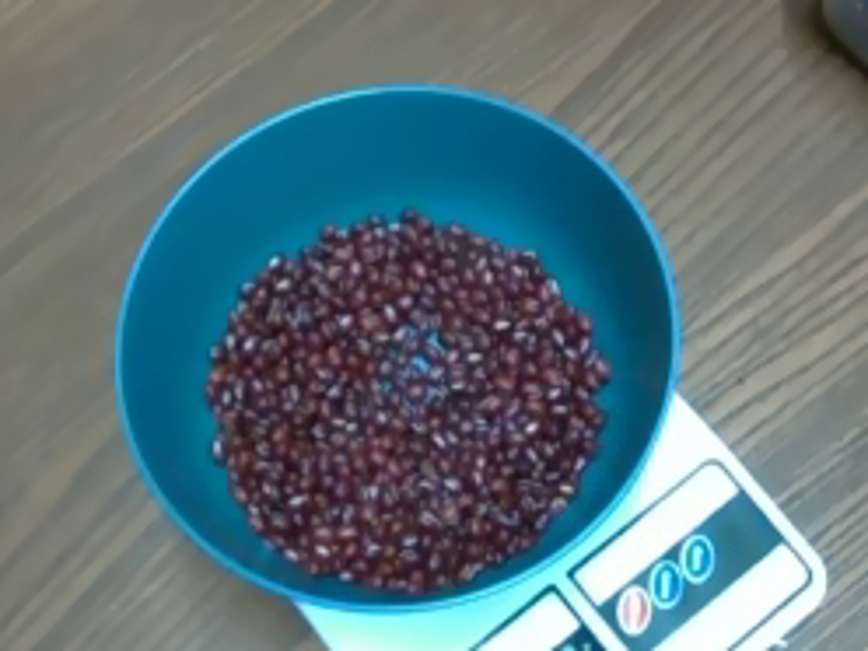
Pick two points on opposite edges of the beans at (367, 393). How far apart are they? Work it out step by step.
True size: about 13.2 cm
Edges: (220, 337), (583, 475)
Apparent size = sqrt((583 - 220)^2 + (475 - 337)^2) = 388 px
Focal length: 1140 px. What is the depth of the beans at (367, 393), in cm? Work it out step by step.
Depth = focal length * true size / apparent size = 1140 * 13.2 / 388 = 38.8 cm
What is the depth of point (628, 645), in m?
0.389
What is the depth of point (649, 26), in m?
0.486
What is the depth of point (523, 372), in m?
0.385
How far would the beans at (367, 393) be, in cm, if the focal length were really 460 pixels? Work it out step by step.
Depth = focal length * true size / apparent size = 460 * 13.2 / 388 = 15.6 cm
